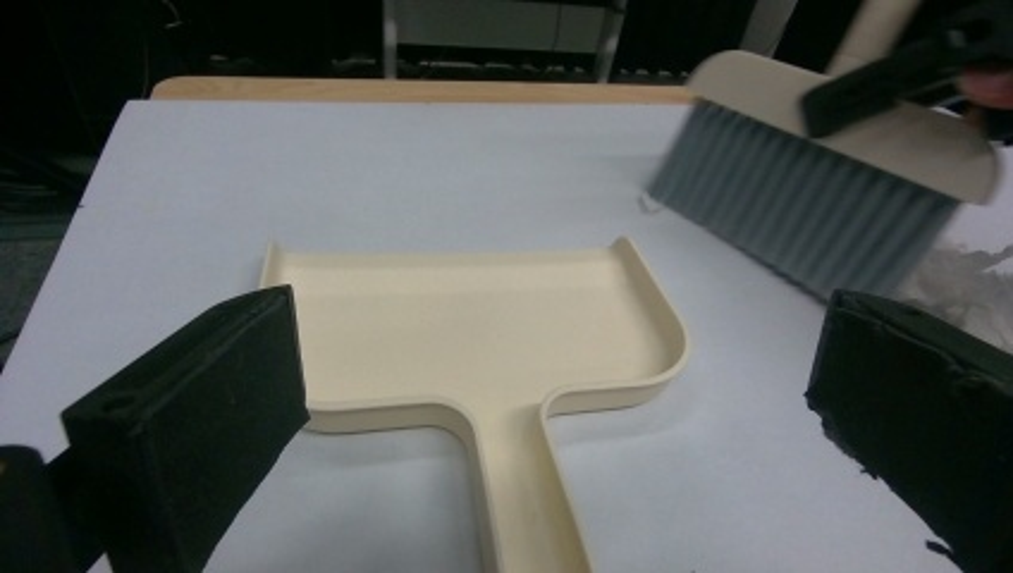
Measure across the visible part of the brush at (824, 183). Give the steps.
Actual span ≈ 14.1 cm
Edges: (683, 131), (943, 227)
Span in the image = sqrt((943 - 683)^2 + (227 - 131)^2) = 277 px
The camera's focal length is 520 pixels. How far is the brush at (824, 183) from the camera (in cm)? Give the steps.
Distance from the camera = focal length * actual span / span in the image = 520 * 14.1 / 277 = 26.5 cm
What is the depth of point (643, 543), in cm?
17.0
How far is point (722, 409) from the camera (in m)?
0.217
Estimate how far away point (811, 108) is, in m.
0.258
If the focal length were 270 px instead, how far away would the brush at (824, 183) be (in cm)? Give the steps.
Distance from the camera = focal length * actual span / span in the image = 270 * 14.1 / 277 = 13.7 cm
